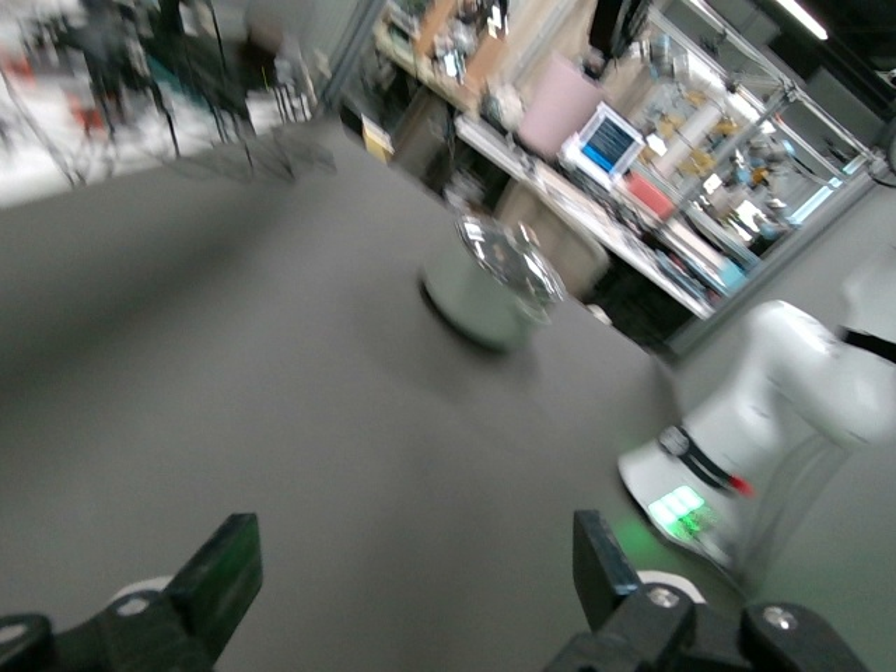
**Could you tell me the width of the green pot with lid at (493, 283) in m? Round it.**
Around 0.23 m.

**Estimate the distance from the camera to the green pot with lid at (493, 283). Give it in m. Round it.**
Around 0.91 m.

